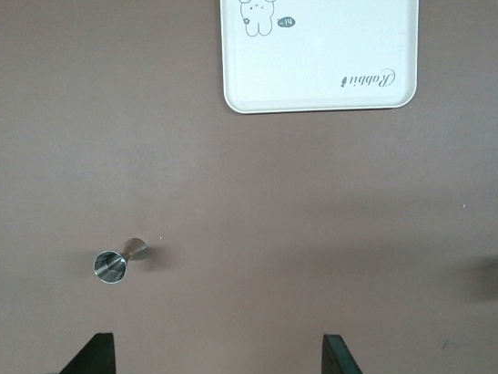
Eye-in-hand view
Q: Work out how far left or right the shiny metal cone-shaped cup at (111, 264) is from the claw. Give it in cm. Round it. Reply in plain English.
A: 18 cm to the left to line up with the shiny metal cone-shaped cup at (111, 264).
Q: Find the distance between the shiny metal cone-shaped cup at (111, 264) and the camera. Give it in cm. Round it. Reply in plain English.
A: Somewhere near 51 cm.
